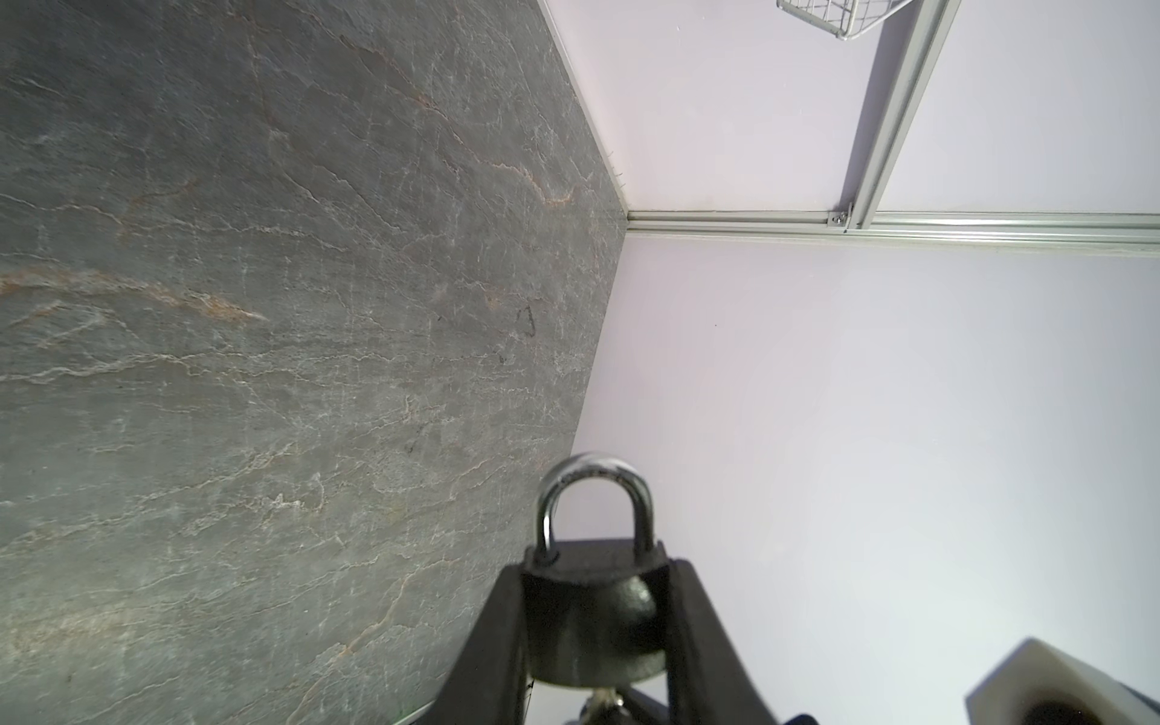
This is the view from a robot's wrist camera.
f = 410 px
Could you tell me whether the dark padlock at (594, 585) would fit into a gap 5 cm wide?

yes

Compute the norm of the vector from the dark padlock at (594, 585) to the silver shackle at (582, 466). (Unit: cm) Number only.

2.1

